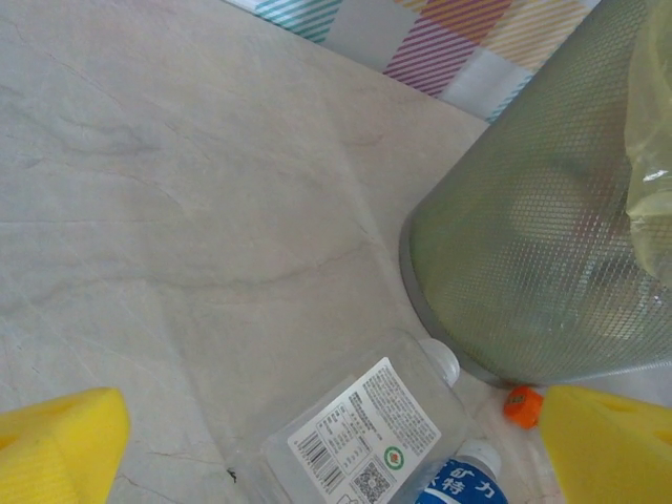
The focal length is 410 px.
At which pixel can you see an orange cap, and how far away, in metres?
[523, 403], 0.330 metres

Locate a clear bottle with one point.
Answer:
(368,431)

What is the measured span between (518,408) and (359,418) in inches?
6.58

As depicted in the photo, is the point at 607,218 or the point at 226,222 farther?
the point at 226,222

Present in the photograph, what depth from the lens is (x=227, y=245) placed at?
1.029 ft

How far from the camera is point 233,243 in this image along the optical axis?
317mm

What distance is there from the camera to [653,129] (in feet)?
0.587

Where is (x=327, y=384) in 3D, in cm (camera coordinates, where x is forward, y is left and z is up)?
(29.3, 0.2, -9.3)

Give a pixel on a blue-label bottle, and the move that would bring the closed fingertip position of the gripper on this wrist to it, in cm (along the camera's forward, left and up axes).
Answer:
(462,482), offset (15.4, -7.9, -10.3)

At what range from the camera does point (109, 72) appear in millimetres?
343

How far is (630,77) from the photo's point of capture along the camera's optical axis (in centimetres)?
18.9

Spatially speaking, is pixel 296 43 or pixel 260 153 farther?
pixel 296 43

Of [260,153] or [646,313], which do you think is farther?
[260,153]

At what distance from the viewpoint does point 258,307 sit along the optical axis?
0.986 ft

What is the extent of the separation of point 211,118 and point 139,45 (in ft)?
0.316

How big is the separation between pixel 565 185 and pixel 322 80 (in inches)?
12.24

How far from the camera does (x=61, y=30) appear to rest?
0.343 meters

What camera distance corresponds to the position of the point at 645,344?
0.258 metres

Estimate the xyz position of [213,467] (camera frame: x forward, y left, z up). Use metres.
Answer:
(0.239, 0.068, -0.125)

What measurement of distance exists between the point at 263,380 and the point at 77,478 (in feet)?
0.674
